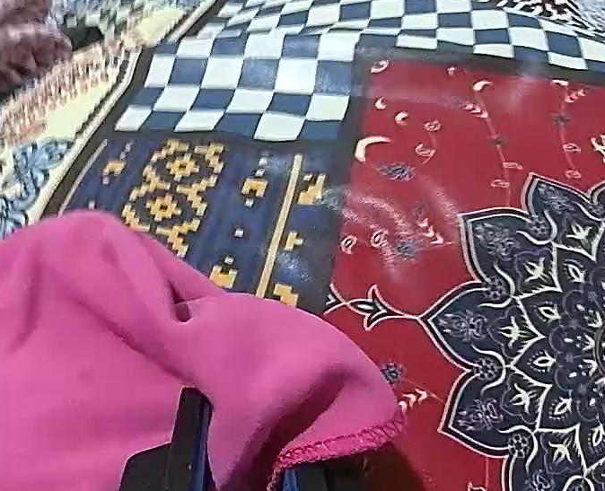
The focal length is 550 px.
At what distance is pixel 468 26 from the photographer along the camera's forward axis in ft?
0.69

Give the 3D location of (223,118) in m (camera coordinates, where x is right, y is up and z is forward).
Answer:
(-0.028, 0.047, 0.198)

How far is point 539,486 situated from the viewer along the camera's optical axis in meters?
0.12

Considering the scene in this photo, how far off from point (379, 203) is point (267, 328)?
7.7cm

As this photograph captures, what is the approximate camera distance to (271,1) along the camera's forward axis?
27.6cm

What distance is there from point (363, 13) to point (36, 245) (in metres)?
0.18

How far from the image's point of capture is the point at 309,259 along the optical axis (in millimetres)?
160

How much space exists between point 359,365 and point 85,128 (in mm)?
153

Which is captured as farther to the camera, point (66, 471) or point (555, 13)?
point (555, 13)

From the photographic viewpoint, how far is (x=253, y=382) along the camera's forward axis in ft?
0.32

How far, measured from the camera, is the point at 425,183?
17.2 centimetres

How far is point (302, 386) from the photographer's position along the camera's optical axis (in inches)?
3.71

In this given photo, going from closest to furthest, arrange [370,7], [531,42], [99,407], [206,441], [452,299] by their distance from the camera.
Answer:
[206,441], [99,407], [452,299], [531,42], [370,7]

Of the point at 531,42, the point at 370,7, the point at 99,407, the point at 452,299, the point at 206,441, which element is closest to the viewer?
the point at 206,441

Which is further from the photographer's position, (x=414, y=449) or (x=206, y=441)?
(x=414, y=449)

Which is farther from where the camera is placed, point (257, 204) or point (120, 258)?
point (257, 204)

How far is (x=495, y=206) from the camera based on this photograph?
165mm

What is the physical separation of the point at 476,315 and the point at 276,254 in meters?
0.06

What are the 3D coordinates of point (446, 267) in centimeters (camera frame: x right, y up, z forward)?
(4.2, -0.6, 15.7)

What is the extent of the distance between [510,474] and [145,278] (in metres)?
0.10

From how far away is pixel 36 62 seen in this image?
339mm

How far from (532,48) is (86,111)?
0.588 feet

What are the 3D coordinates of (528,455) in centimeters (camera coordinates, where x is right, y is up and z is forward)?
(6.0, -5.3, 13.0)
